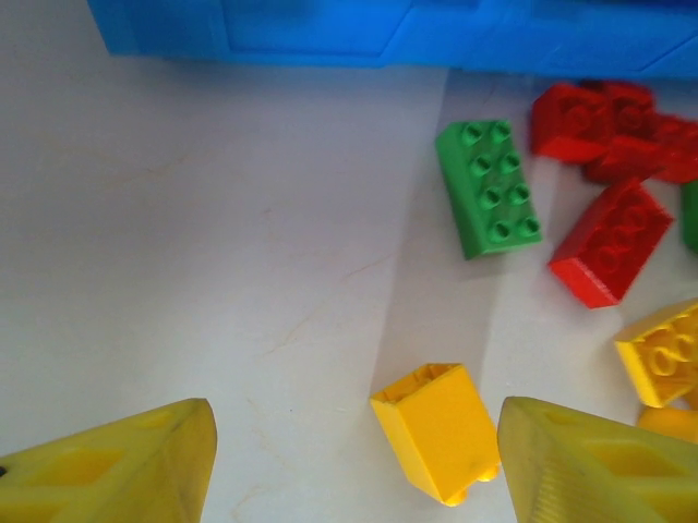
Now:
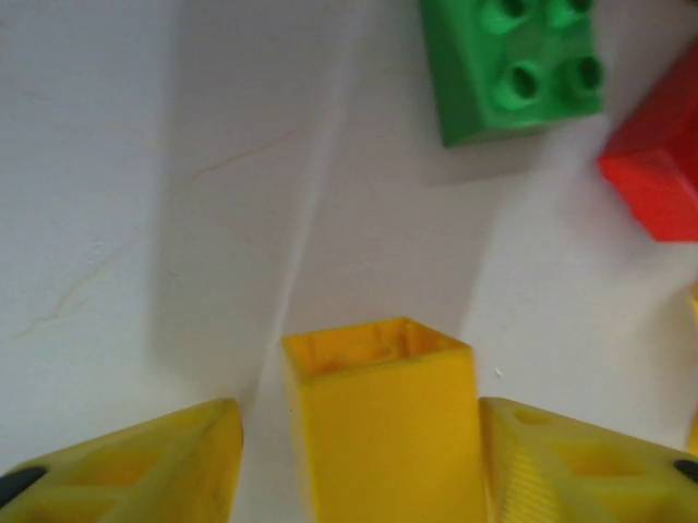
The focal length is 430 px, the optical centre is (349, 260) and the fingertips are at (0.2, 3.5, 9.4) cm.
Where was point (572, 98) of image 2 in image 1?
[525, 236]
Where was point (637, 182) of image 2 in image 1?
[571, 275]
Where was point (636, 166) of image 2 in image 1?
[568, 266]
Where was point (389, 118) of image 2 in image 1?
[437, 247]
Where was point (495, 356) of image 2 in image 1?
[505, 375]
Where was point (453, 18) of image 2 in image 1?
[466, 201]
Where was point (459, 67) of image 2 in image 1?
[470, 223]
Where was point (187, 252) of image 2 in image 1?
[344, 312]
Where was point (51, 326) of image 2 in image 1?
[283, 349]
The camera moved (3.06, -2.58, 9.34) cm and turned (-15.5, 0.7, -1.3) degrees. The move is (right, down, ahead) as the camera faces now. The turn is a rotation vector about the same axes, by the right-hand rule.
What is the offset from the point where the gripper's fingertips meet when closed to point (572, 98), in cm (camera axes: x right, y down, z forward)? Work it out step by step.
Same point in image 1: (525, 236)
Lens distortion: small
Corrected for the turn = (525, 236) rotated by (15.5, -0.7, 1.3) degrees = (530, 119)
Shift in x = 530 - 572 = -42 px
Pixels from centre = 530 - 349 = 181 px
Depth = (focal length * move right - pixels from centre * move ahead) / shift = (430 * 3.06 - 181 * 9.34) / (-42) = (1315.8 - 1690.54) / (-42) = -374.74 / (-42) = 8.9 cm
Right of the camera = (x - centre x) * depth / focal length = (572 - 349) * 8.9 / 430 = 4.6 cm
Down from the camera = (y - centre y) * depth / focal length = (98 - 260) * 8.9 / 430 = -3.4 cm
Offset = (right, down, depth) - fingertips = (4.6, -3.4, 8.9) - (0.2, 3.5, 9.4) = (4.4, -6.9, -0.5) cm
Is that point where the fingertips would close? no
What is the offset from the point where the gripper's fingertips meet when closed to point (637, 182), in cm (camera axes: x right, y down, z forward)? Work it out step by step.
Same point in image 1: (571, 275)
Lens distortion: small
Corrected for the turn = (571, 275) rotated by (15.5, -0.7, 1.3) degrees = (571, 162)
Shift in x = 571 - 637 = -66 px
Pixels from centre = 571 - 349 = 222 px
Depth = (focal length * move right - pixels from centre * move ahead) / shift = (430 * 3.06 - 222 * 9.34) / (-66) = (1315.8 - 2073.48) / (-66) = -757.68 / (-66) = 11.5 cm
Right of the camera = (x - centre x) * depth / focal length = (637 - 349) * 11.5 / 430 = 7.7 cm
Down from the camera = (y - centre y) * depth / focal length = (182 - 260) * 11.5 / 430 = -2.1 cm
Offset = (right, down, depth) - fingertips = (7.7, -2.1, 11.5) - (0.2, 3.5, 9.4) = (7.5, -5.6, 2.1) cm
Is that point where the fingertips would close? no
